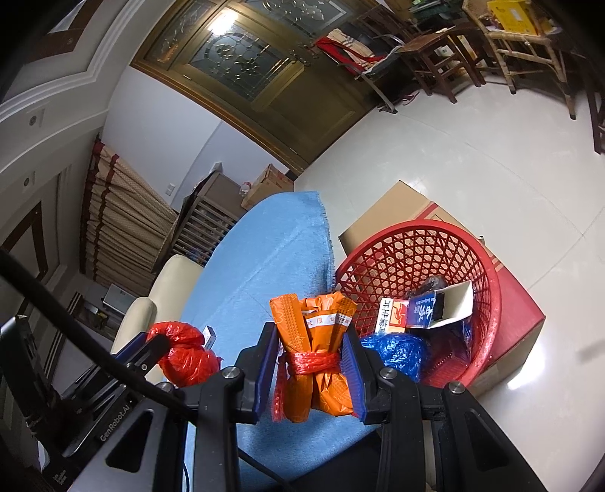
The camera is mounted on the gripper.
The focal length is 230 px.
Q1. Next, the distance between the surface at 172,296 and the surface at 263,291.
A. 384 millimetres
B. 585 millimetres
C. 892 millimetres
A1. C

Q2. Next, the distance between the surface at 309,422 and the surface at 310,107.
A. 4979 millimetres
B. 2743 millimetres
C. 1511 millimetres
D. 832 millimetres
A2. B

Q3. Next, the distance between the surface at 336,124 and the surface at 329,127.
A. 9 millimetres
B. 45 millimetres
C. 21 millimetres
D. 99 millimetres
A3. D

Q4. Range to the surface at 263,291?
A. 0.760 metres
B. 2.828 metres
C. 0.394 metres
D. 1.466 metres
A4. C

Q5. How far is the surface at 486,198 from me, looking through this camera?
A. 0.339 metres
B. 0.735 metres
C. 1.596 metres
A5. B

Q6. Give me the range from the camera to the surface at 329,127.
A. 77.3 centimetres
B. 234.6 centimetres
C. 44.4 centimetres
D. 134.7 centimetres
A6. B

